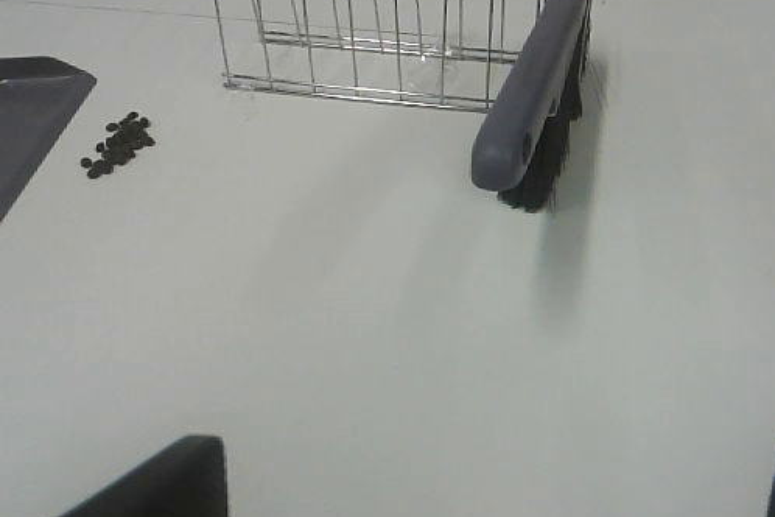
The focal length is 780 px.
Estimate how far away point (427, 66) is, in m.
0.696
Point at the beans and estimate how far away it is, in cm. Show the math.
Position in the image: (117, 144)
Opposite edges: (84, 167), (149, 121)
Size in the image = √((149 - 84)² + (167 - 121)²) = 80 px
Physical size ≈ 6.3 cm
Depth = focal length × physical size / size in the image = 780 × 6.3 / 80 = 61.4 cm
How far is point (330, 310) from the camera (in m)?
0.490
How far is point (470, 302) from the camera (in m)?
0.498
